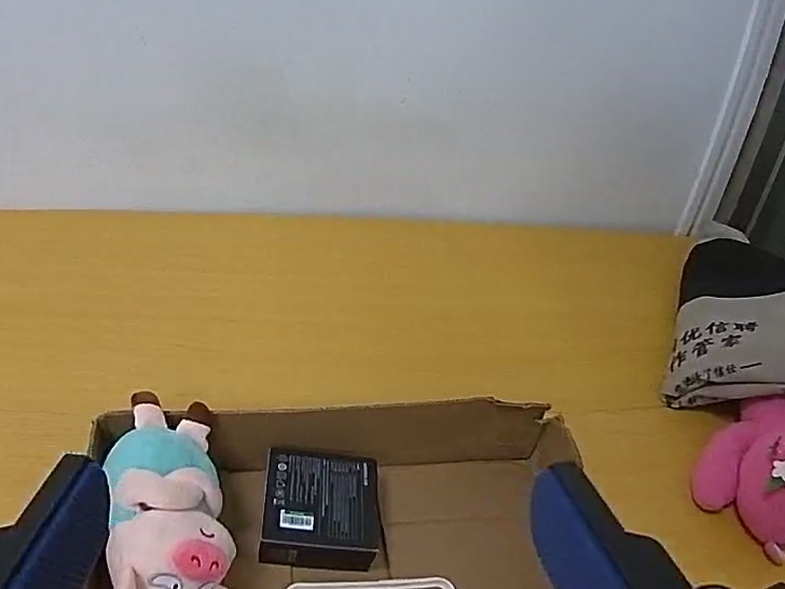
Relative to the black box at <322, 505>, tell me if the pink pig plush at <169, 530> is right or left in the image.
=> Left.
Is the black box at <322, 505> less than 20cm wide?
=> Yep.
